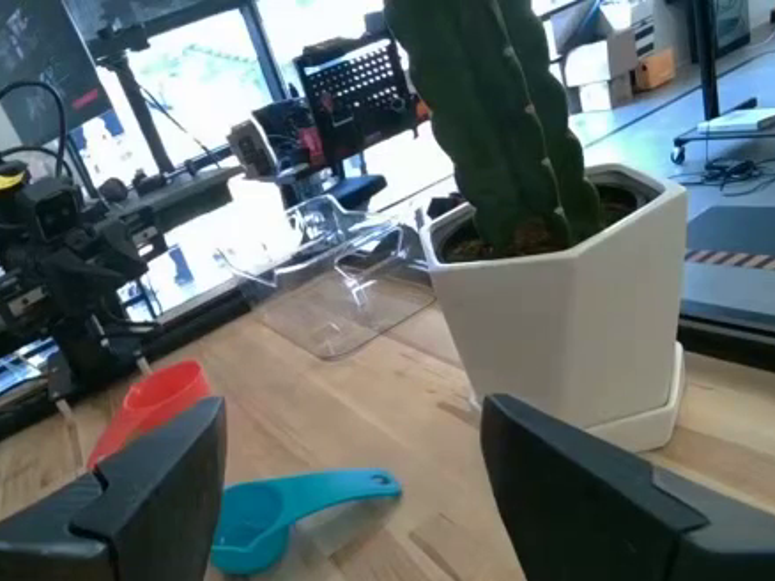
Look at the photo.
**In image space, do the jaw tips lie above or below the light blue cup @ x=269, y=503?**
Above

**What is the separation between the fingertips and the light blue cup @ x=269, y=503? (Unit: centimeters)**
Approx. 28.2cm

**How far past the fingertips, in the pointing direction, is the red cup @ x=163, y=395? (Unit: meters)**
Approx. 0.371m

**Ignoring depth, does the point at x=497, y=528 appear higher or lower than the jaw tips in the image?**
Lower

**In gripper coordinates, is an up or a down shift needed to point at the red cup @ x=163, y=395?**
Down

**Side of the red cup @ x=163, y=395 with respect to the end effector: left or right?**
Left

